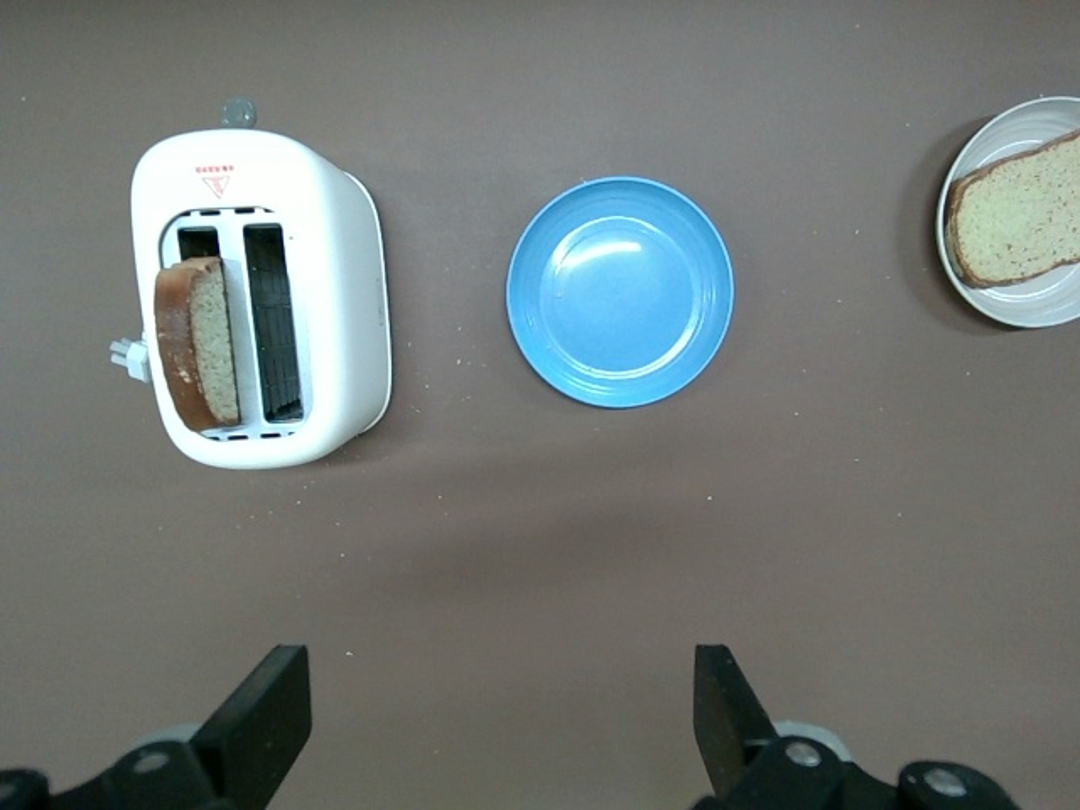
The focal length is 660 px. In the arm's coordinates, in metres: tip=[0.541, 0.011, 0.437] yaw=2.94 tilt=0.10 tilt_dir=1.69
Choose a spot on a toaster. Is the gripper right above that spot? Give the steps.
Toaster: at (345, 302)
Going straight down, the gripper lands at: (519, 392)
Error right in the image ≈ -0.115 m
Error up in the image ≈ 0.087 m
Image right, in the arm's axes = (cos(yaw), sin(yaw)) = (cos(2.94), sin(2.94)) = (-0.980, 0.200)
Image up, in the arm's axes = (-sin(yaw), cos(yaw)) = (-0.200, -0.980)
Move = error right × image right + error up × image up = -0.115 × (-0.980, 0.200) + 0.087 × (-0.200, -0.980) = (0.095, -0.108) m
Goal = tip + move = (0.541, 0.011) + (0.095, -0.108) = (0.636, -0.097) m
Distance to move = √(0.095² + (-0.108)²) = 0.144 m
Lined up (within 0.02 m)? 0.144 ≥ 0.02, so no
